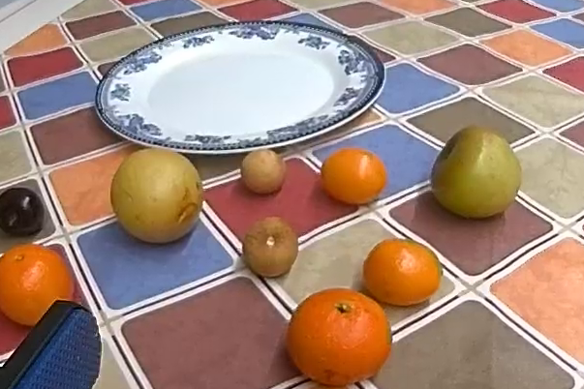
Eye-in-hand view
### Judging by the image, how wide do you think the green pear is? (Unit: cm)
4.5 cm.

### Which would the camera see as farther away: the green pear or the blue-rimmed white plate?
The blue-rimmed white plate.

